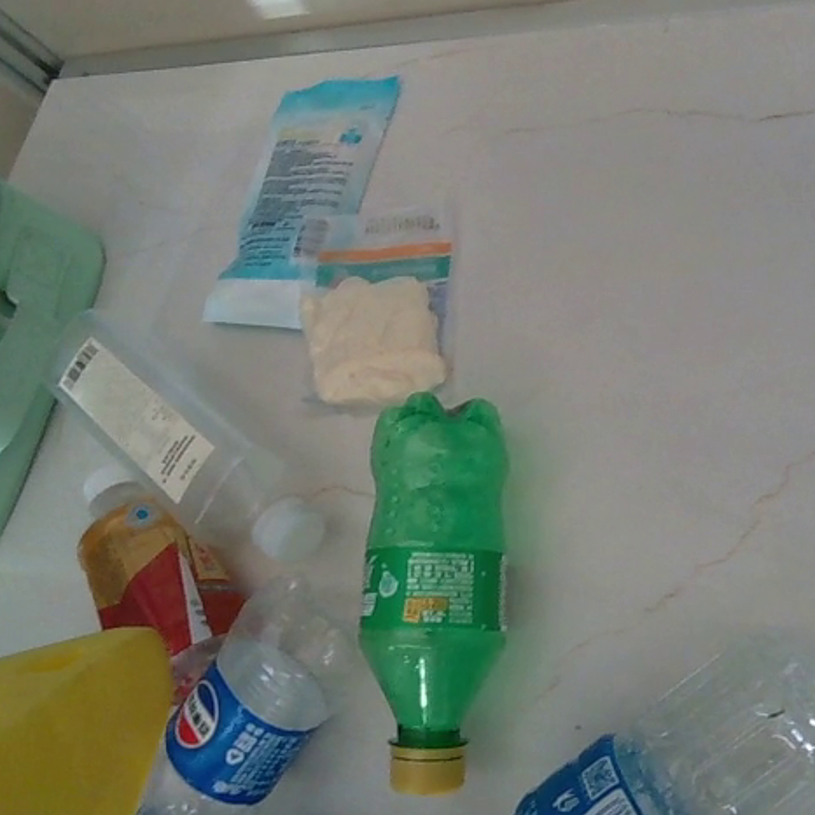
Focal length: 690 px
Q1. from the fingertips, is the green bottle @ 434,590 under 30 centimeters away
A1. yep

Q2. Going 21 centimeters along the direction the fingers point: short of the blue-white packet @ 329,126 still?
A2. yep

Q3. Going 36 centimeters along the direction the fingers point: short of the white cap @ 289,529 still?
A3. nope

Q4. Give me the side offset to the white cap @ 289,529, measured from the fingertips. Tell me briefly.
A4. To be in line with the white cap @ 289,529, the fingertips should slide 10.0 centimeters left.

Q5. sideways offset the blue-white packet @ 329,126 vs gripper
Tell me briefly.
A5. Measured sideways from the fingers, the position of the blue-white packet @ 329,126 is 11.2 centimeters left.

